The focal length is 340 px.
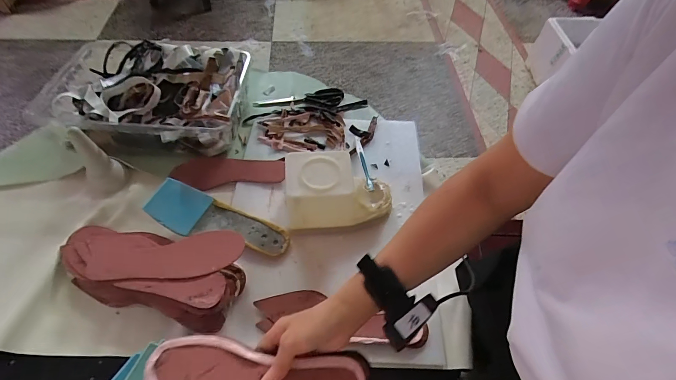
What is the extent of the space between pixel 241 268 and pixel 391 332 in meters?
0.290

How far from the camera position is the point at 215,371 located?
38.4cm

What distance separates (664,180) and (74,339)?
69.5 cm

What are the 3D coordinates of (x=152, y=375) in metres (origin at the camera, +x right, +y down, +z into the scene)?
(-0.204, 0.204, 0.378)

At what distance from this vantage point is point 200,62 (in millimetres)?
727

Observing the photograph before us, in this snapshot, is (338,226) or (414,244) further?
(338,226)

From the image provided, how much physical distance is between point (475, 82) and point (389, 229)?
170.2 cm

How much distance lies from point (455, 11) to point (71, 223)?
260.7 centimetres

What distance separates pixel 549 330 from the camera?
23.9 centimetres

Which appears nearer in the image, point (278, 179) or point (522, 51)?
point (278, 179)

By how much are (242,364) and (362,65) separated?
1.941 metres

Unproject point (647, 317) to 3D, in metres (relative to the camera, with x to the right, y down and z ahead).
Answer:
(0.164, 0.068, 0.182)

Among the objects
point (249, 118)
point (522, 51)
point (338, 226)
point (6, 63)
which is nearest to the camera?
point (338, 226)

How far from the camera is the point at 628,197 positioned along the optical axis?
207 millimetres

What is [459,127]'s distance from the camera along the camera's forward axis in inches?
70.78

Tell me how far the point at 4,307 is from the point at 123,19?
2.044 metres

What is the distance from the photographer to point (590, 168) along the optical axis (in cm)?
22.8

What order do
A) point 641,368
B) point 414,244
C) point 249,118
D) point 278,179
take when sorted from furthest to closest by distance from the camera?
point 249,118 > point 278,179 > point 414,244 > point 641,368

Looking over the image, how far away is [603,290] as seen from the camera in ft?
0.679

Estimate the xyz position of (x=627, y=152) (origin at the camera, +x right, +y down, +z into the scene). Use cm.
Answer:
(17.6, -2.3, 20.9)

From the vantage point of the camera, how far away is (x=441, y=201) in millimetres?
381

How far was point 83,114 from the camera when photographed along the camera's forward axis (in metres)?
0.690

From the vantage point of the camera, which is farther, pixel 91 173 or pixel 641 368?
pixel 91 173
